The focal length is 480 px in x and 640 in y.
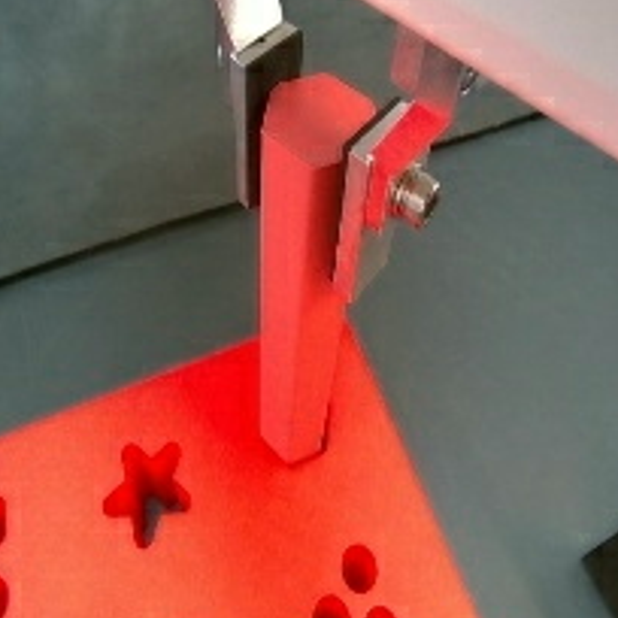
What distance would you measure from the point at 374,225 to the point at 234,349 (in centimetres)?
13.3

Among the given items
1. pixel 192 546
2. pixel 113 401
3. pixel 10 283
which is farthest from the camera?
pixel 10 283

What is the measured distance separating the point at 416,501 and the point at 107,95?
270 mm

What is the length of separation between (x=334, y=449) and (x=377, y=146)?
0.128 meters

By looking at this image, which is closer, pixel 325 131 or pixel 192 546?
pixel 325 131

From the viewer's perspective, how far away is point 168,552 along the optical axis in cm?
18.9

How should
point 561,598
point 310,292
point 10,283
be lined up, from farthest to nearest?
point 10,283
point 561,598
point 310,292

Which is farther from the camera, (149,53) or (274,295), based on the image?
(149,53)

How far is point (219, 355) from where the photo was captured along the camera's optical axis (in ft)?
0.774

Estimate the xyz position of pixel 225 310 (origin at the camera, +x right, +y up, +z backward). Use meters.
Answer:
(-0.055, -0.001, -0.312)

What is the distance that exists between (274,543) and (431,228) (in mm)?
231

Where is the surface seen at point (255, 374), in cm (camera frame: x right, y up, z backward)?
(-2.6, -2.4, -23.3)

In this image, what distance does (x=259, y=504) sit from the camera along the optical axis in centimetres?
20.2

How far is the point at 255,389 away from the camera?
22.9 centimetres

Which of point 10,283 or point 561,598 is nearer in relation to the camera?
point 561,598

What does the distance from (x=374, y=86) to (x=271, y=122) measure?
0.286 m

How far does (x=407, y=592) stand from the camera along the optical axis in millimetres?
191

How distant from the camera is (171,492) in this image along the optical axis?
0.224 meters

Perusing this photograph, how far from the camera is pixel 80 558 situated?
0.607ft

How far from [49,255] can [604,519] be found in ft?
1.176

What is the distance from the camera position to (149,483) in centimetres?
22.2

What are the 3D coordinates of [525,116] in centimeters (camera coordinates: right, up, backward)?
(19.2, 12.8, -43.4)

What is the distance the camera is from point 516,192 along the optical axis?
0.390 meters
